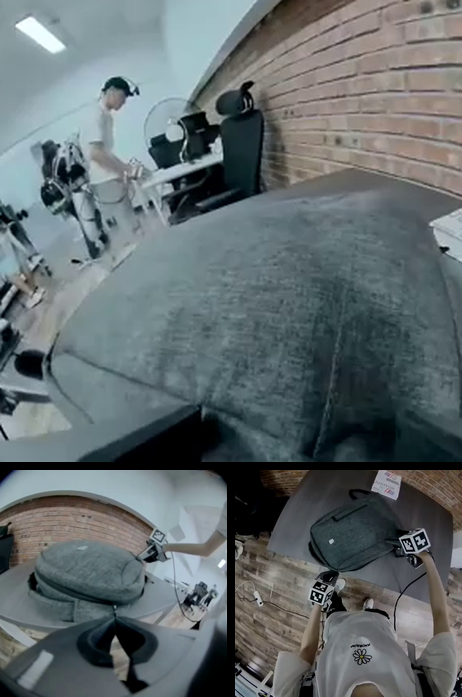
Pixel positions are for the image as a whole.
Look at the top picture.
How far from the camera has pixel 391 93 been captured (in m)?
0.536

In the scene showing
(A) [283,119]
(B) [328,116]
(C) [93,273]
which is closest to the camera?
(B) [328,116]

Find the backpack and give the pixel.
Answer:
(294, 328)

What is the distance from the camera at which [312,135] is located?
995mm

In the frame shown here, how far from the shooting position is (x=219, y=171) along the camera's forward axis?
2119 millimetres

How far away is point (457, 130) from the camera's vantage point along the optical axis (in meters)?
0.378

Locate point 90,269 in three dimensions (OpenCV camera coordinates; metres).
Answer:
(-1.642, 0.376, 2.741)

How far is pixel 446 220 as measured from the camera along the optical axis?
286 millimetres

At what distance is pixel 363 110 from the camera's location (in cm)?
66.2

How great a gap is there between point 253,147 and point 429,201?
991 mm

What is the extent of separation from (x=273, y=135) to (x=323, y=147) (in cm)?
51.0

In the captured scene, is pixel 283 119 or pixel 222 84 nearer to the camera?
pixel 283 119

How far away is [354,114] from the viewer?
27.72 inches

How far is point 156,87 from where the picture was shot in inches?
146.24

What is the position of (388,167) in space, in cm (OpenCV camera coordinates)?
(45.2, -21.7, 62.8)

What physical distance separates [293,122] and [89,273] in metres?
2.640

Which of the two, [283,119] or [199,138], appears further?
[199,138]

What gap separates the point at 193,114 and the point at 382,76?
194.9 centimetres
